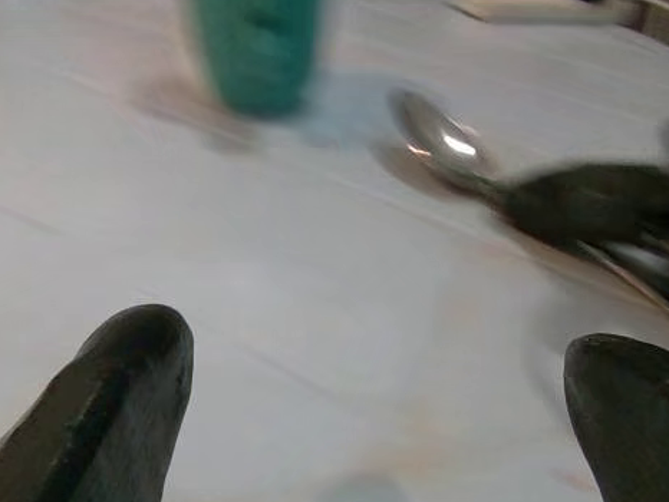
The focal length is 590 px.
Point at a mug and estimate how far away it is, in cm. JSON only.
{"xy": [253, 35], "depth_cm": 26.4}
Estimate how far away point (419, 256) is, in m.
0.224
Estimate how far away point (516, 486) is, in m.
0.149
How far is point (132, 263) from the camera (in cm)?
20.3
